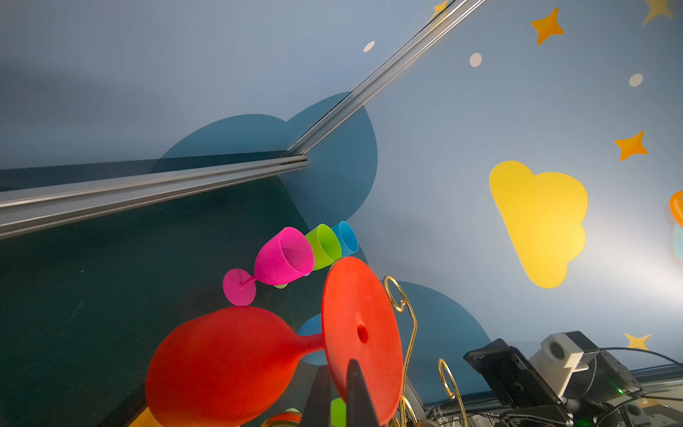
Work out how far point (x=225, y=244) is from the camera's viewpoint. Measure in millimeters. approximately 481 millimeters
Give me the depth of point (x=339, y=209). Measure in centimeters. approximately 78.5 centimeters
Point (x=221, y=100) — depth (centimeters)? approximately 33.9 centimeters
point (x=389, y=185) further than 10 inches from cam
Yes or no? yes
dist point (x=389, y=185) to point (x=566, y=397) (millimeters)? approximately 535 millimeters
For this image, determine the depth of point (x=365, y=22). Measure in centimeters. approximately 37.1 centimeters
